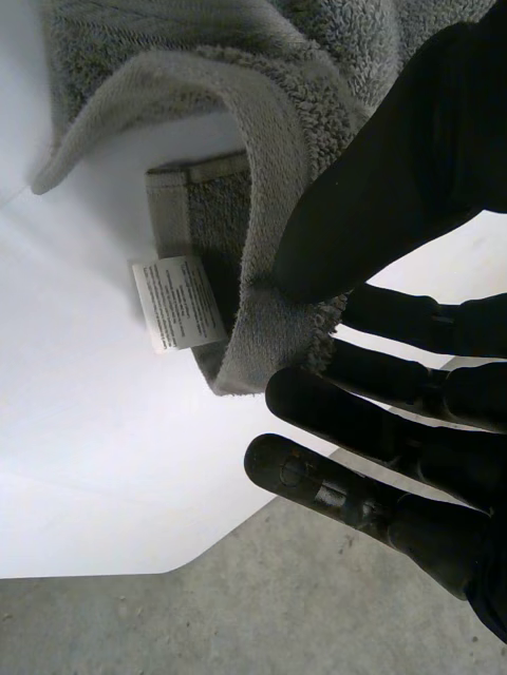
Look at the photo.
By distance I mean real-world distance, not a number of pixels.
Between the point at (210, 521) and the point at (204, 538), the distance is 5.4 centimetres.
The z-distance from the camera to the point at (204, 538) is 55.3 centimetres.
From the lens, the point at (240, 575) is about 57.4 centimetres away.
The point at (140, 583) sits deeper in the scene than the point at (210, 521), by 10.0 centimetres.
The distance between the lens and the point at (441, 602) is 48.1 centimetres.
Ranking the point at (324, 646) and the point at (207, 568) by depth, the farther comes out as the point at (207, 568).
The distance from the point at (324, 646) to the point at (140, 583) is 28.1 centimetres.
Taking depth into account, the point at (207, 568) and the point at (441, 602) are 30.9 centimetres apart.
